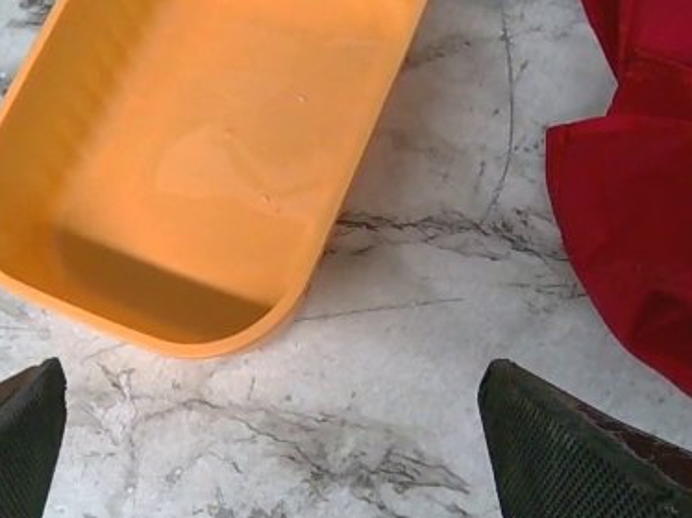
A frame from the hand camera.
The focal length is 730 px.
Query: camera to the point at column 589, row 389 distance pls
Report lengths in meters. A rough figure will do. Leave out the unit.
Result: 0.33
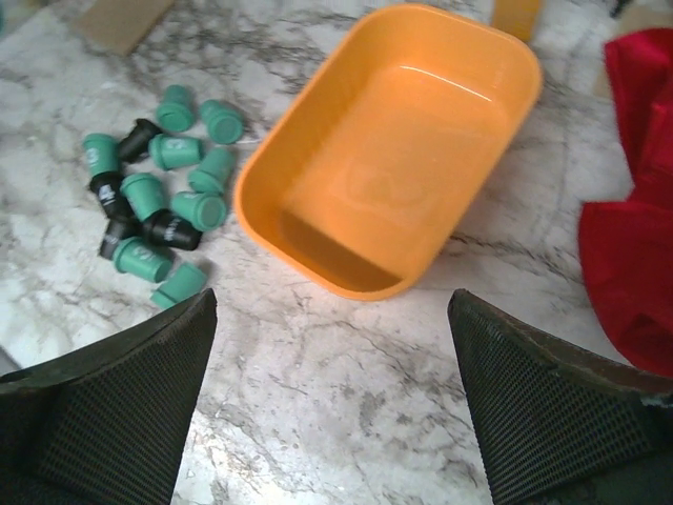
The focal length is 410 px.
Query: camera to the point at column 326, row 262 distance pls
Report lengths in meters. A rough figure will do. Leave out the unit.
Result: 0.36
